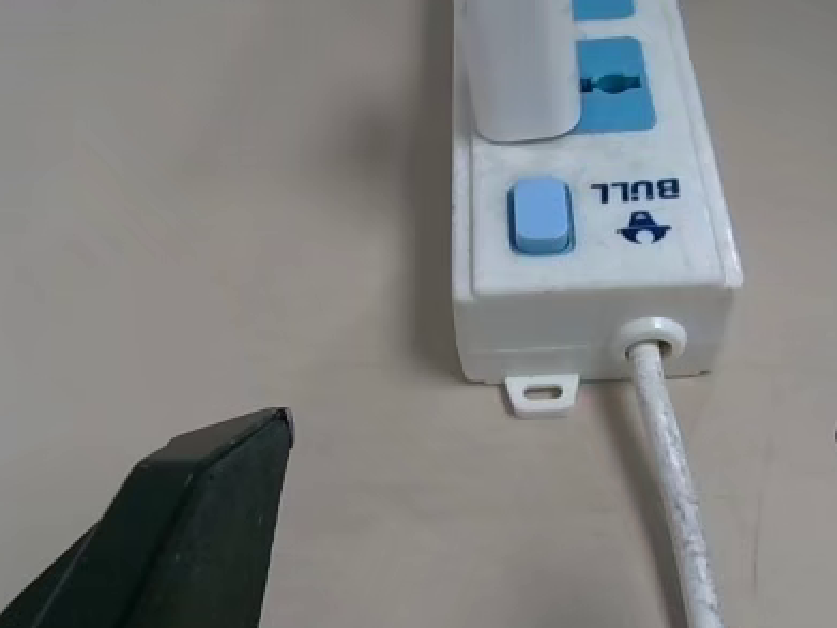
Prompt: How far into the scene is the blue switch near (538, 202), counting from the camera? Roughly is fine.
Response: 17 centimeters

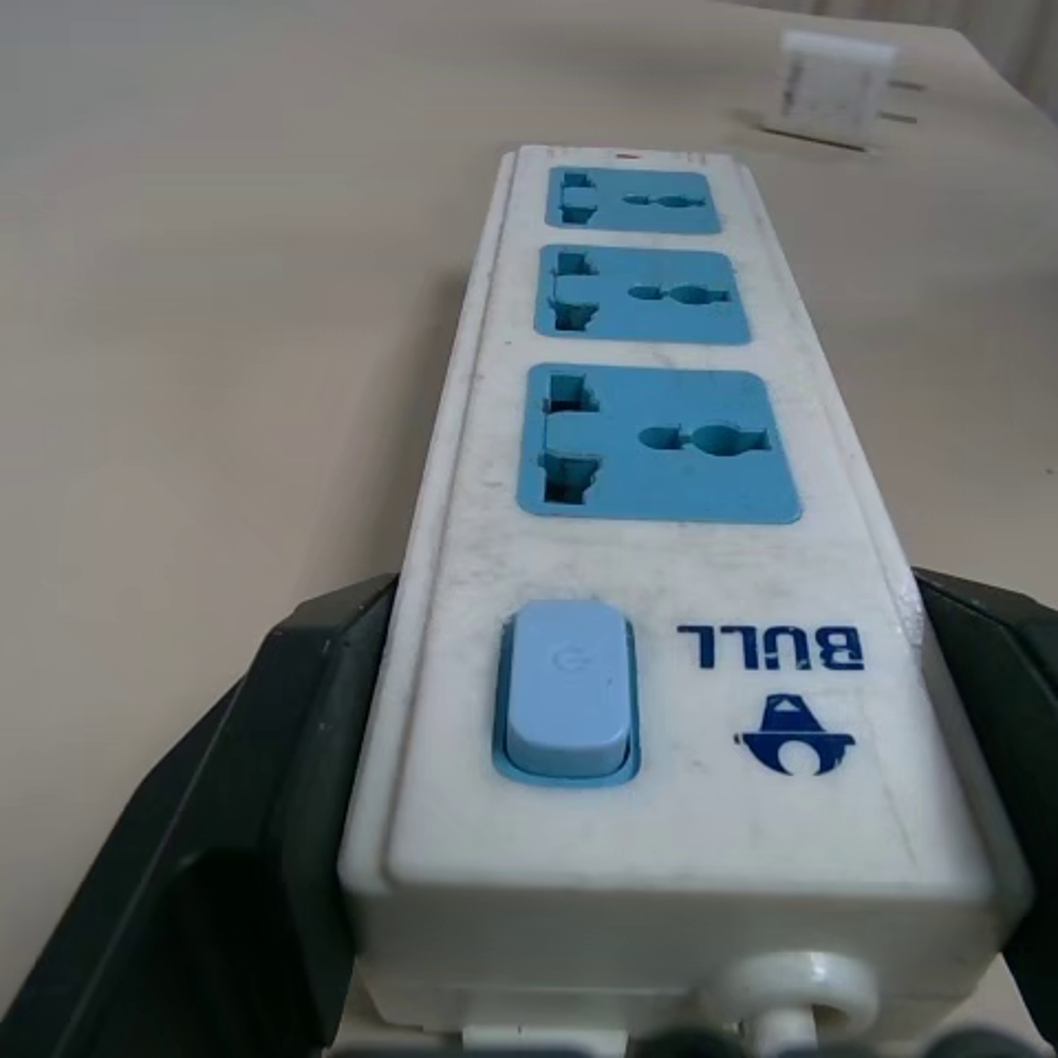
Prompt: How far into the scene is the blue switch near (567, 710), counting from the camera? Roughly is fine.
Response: 7 centimeters

